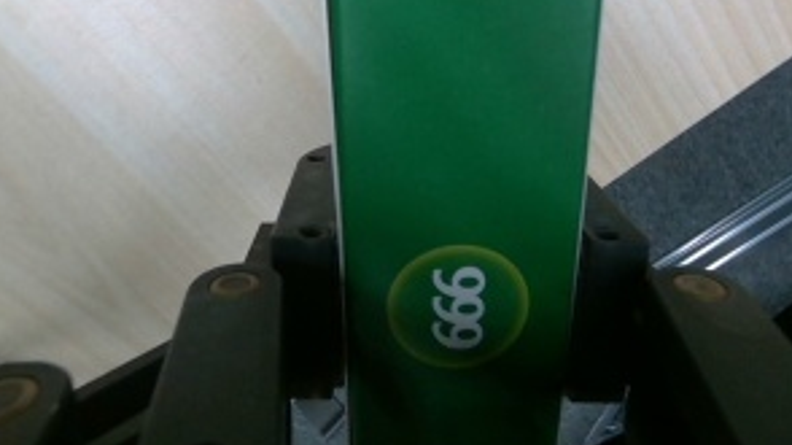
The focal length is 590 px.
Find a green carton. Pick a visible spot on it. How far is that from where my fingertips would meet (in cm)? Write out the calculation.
Where the fingertips would meet: pixel (427, 200), depth ≈ 11.2 cm
Green carton: pixel (464, 103), depth ≈ 6.6 cm
Ahead = object depth − fingertip depth = 6.6 − 11.2 = -4.6 cm
Right of the fingertips ≈ 0.0 cm
Down from the fingertips ≈ -1.4 cm
Distance = √(ahead² + right² + down²) = √((-4.6)² + 0.0² + (-1.4)²) = 4.8 cm
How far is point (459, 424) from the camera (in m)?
0.081
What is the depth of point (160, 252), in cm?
23.8
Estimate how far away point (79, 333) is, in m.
0.248
